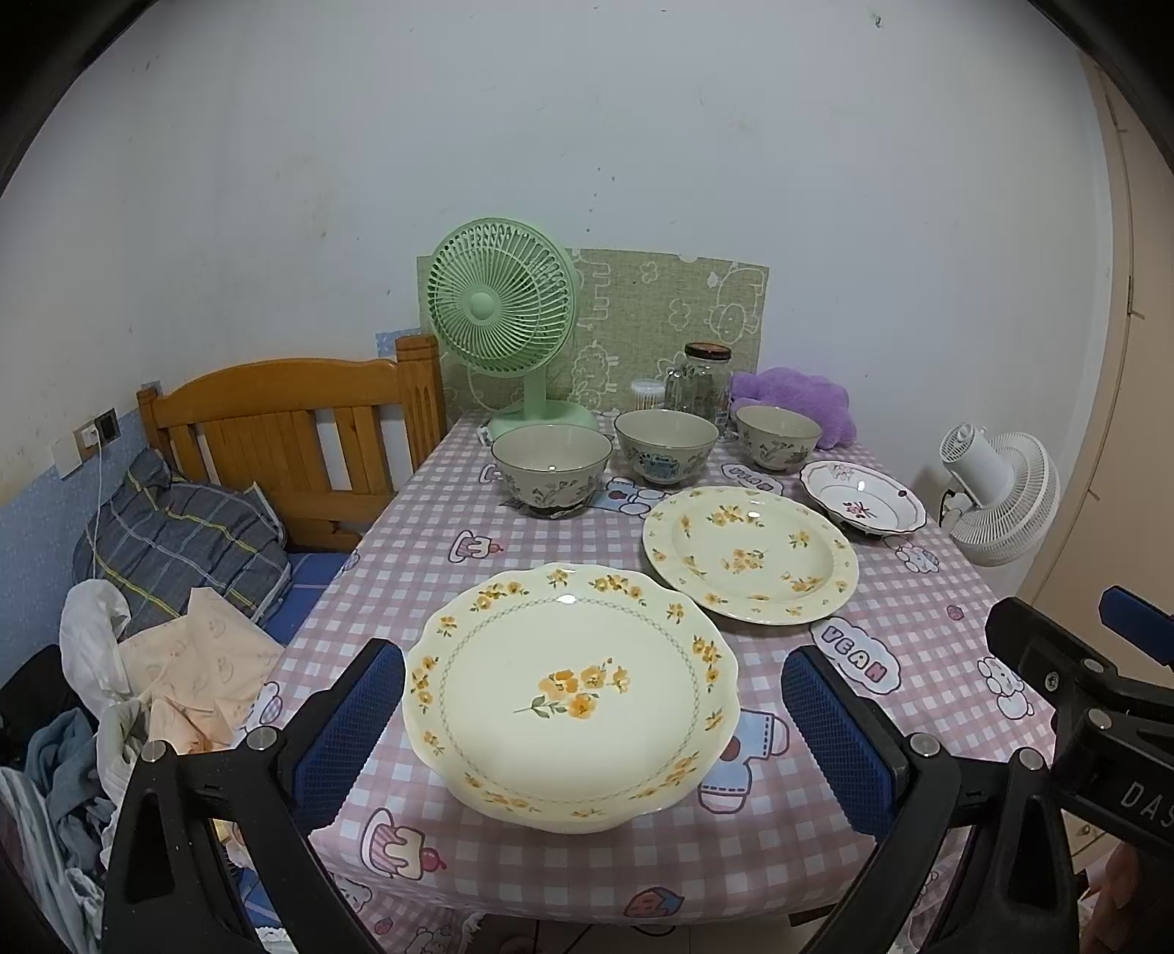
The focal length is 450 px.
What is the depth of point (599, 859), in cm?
19.1
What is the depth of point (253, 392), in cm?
73.6
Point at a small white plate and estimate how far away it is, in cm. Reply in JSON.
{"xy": [863, 497], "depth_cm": 52.3}
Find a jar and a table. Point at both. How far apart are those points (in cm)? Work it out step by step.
Jar: pixel (701, 382), depth ~ 63.9 cm
Table: pixel (910, 632), depth ~ 32.6 cm
Offset across the image ~ 32.8 cm
Depth offset = 63.9 - 32.6 = 31.3 cm
Total distance = sqrt(offset across the image**2 + depth offset**2) = sqrt(32.8**2 + 31.3**2) = 45.3 cm
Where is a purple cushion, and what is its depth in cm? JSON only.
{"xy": [797, 393], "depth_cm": 65.3}
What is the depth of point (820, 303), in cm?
64.9
